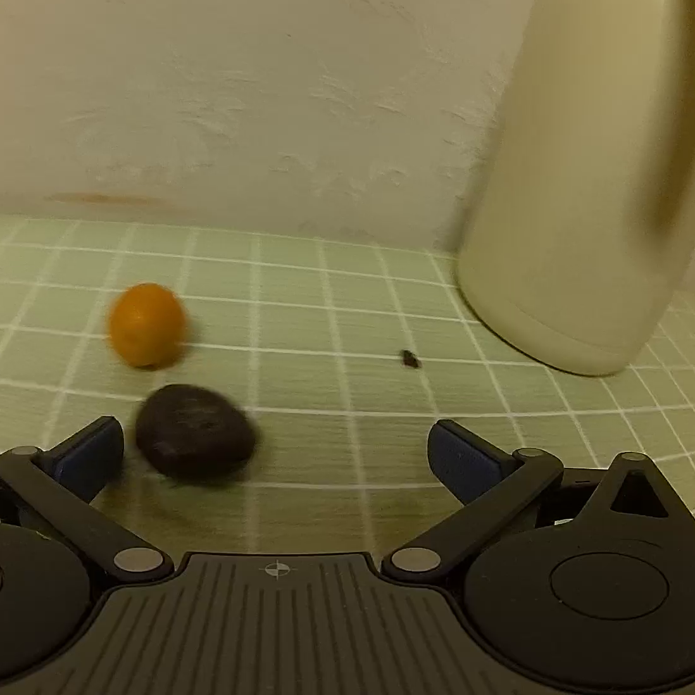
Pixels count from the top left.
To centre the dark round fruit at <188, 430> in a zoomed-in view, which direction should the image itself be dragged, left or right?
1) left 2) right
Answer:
2
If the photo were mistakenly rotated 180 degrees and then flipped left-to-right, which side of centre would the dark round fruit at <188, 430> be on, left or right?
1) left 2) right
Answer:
1
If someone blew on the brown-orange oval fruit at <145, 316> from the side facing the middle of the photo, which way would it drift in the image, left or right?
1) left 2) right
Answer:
1
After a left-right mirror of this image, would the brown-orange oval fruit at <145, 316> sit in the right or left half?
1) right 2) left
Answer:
1
